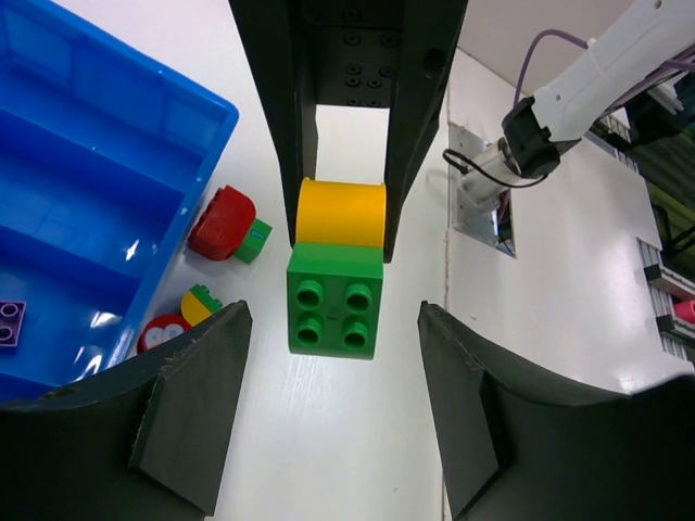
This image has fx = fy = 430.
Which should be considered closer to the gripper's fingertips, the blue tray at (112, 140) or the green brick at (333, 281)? the green brick
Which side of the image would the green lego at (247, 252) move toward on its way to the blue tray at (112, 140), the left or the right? left
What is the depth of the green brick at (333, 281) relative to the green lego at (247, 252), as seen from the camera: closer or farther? closer
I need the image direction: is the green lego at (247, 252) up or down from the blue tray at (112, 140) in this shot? down
